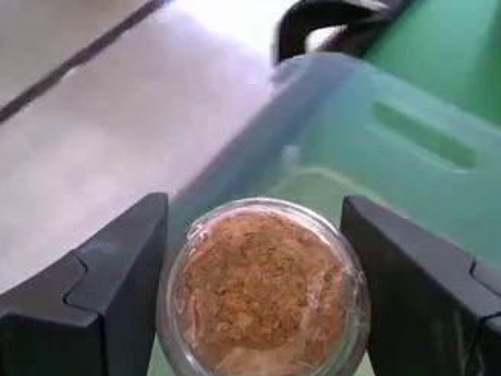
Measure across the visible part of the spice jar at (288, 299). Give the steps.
True span ~ 3.6 cm
Edges: (159, 299), (368, 299)
Span in the image = 368 - 159 = 209 px
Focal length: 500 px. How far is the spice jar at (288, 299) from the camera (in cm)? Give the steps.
Depth = focal length * true span / span in the image = 500 * 3.6 / 209 = 8.6 cm
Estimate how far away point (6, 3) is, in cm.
211.6
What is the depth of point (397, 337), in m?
0.078
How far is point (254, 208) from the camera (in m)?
0.088
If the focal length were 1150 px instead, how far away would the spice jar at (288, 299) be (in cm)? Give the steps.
Depth = focal length * true span / span in the image = 1150 * 3.6 / 209 = 19.8 cm
